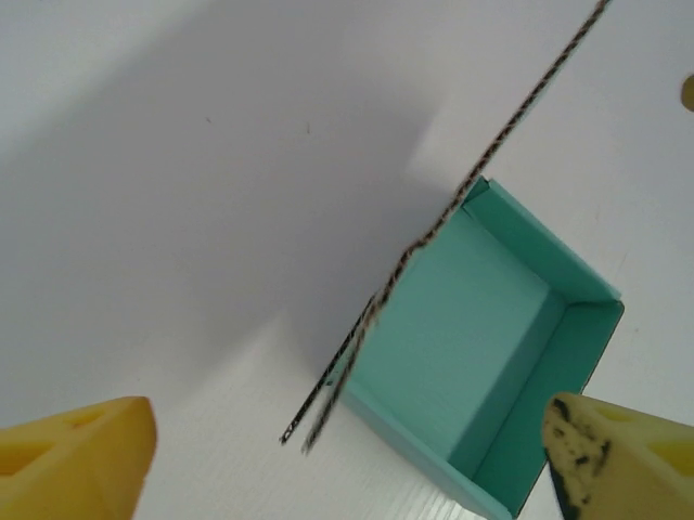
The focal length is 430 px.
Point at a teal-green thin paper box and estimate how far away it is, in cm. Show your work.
Position in the image: (497, 322)
Opposite edges: (416, 466), (553, 235)
Apparent span = √((553 − 416)² + (466 − 235)²) = 269 px
Physical span ≈ 15.5 cm
Depth = focal length × physical span ÷ apparent span = 430 × 15.5 ÷ 269 = 24.8 cm
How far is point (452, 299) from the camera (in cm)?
26.4
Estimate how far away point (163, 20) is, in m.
0.259
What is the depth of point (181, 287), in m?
0.222
